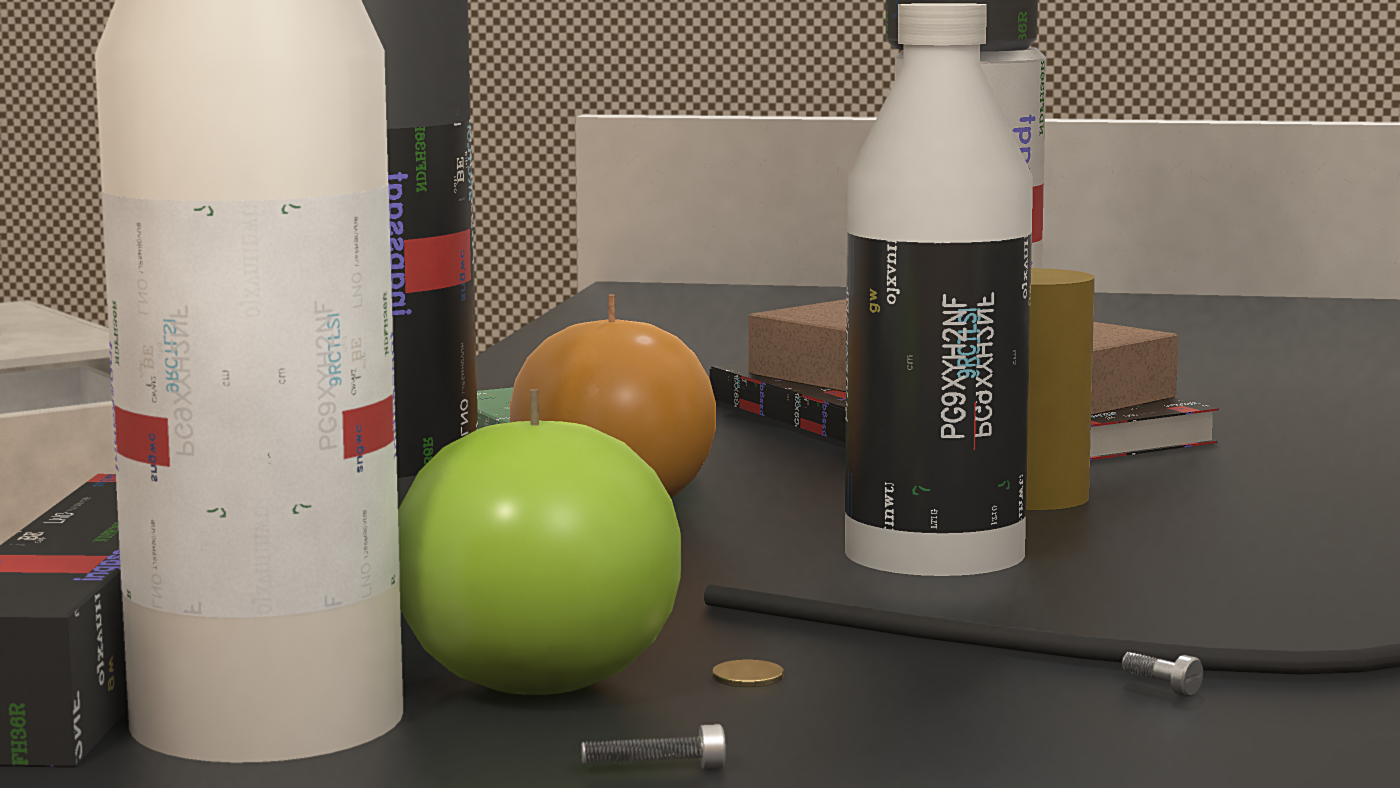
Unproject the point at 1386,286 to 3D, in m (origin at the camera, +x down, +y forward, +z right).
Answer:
(-0.064, 1.445, 0.408)

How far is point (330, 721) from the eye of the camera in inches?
25.73

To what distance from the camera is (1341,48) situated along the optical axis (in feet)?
10.13

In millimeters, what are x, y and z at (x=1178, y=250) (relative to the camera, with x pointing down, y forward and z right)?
(-86, 1463, 288)

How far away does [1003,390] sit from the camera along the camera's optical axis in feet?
2.71

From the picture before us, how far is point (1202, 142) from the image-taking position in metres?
1.45

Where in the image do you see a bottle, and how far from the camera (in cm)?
(938,314), 81.5 cm

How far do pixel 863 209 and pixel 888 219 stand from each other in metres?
0.01

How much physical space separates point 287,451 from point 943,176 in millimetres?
270

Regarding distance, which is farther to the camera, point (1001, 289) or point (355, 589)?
point (1001, 289)

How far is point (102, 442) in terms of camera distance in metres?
1.84

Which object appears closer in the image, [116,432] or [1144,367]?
[116,432]

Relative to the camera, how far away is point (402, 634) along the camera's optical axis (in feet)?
2.51

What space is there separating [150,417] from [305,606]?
0.06 meters

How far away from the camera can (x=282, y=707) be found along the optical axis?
64.7 cm

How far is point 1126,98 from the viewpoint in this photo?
314.7cm

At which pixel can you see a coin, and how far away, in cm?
(747, 673), 71.7 cm

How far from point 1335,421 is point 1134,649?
0.40 metres

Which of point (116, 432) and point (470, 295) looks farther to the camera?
point (470, 295)
